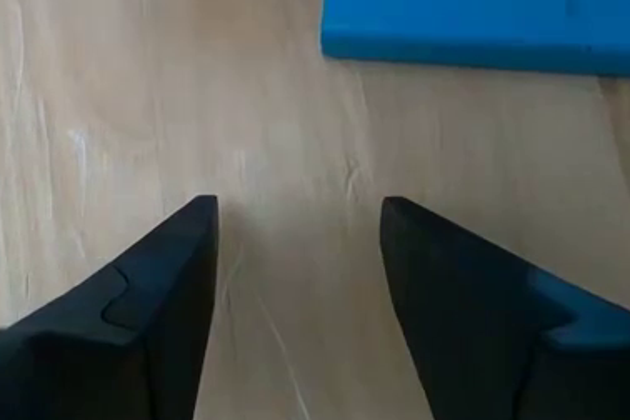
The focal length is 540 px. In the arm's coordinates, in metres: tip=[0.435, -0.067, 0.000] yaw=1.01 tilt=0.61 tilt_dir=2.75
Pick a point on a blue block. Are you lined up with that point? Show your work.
Blue block: at (609, 4)
Spot straight below the gripper: (299, 231)
Offset right in the picture ≈ 0.059 m
Offset up in the picture ≈ 0.038 m
Picture right, in the arm's axes = (cos(yaw), sin(yaw)) = (cos(1.01), sin(1.01)) = (0.532, 0.847)
Picture up, in the arm's axes = (-sin(yaw), cos(yaw)) = (-0.847, 0.532)
Move = offset right · picture right + offset up · picture up = 0.059 · (0.532, 0.847) + 0.038 · (-0.847, 0.532) = (-0.001, 0.070) m
Goal = tip + move = (0.435, -0.067) + (-0.001, 0.070) = (0.434, 0.003) m
Distance to move = √((-0.001)² + 0.070²) = 0.070 m
Lined up (within 0.02 m)? 0.070 ≥ 0.02, so no
